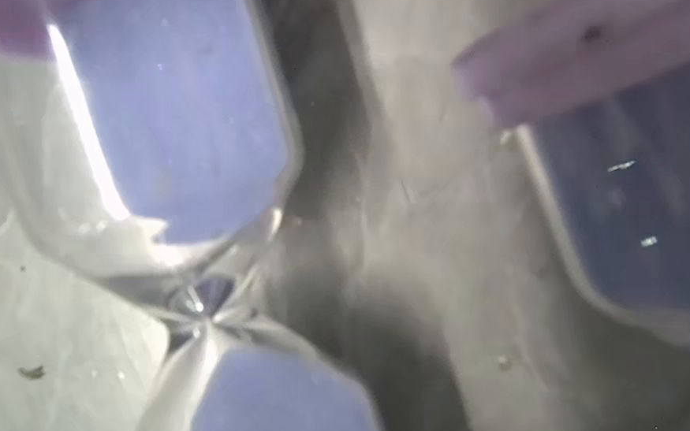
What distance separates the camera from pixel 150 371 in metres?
0.093

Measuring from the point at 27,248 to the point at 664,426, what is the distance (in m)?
0.114

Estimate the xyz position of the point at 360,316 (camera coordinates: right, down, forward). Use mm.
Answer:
(2, 16, 92)

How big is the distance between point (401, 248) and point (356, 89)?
26 millimetres

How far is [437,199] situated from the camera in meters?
0.091

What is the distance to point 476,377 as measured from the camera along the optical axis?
0.094m

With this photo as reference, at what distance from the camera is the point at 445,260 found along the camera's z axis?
92 millimetres

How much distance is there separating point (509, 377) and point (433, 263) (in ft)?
0.075

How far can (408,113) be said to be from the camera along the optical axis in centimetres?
8.9

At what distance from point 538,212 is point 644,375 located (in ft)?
0.104

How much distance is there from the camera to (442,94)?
8.9 centimetres

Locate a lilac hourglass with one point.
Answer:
(171, 118)

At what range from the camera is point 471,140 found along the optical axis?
0.294ft

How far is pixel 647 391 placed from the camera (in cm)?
9.5

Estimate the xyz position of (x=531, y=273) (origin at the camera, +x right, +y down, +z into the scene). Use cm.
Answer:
(3.0, 0.9, 9.2)
